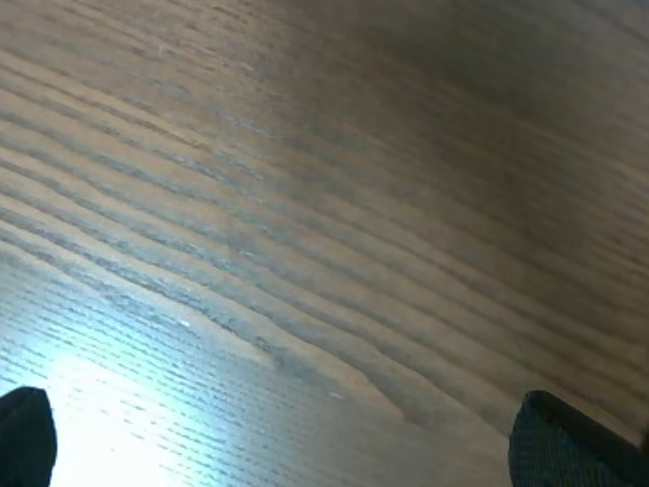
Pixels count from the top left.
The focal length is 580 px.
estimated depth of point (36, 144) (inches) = 9.1
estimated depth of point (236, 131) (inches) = 9.5
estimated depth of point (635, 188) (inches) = 10.5
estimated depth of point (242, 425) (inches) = 9.9
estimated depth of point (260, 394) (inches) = 9.9
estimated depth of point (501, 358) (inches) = 10.4
